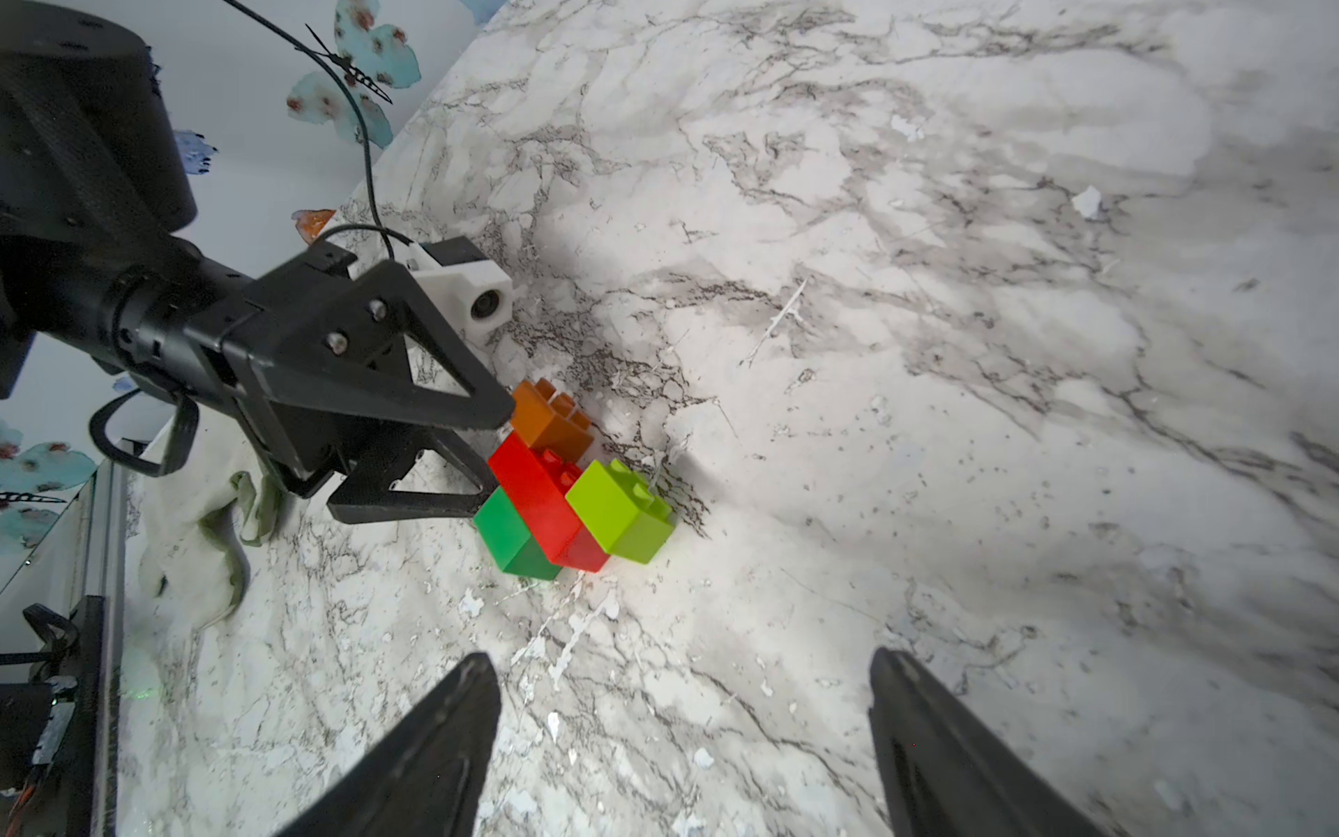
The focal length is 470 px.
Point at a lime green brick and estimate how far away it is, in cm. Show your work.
Pixel: (625, 515)
Endpoints: (582, 473), (658, 549)
Span in pixels = √((658 − 582)² + (549 − 473)²) = 107 px
Physical span ≈ 4.2 cm
Distance = focal length × physical span / span in pixels = 470 × 4.2 / 107 = 18.4 cm
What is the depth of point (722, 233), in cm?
24.9
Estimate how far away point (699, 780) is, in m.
0.16
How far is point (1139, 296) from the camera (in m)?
0.15
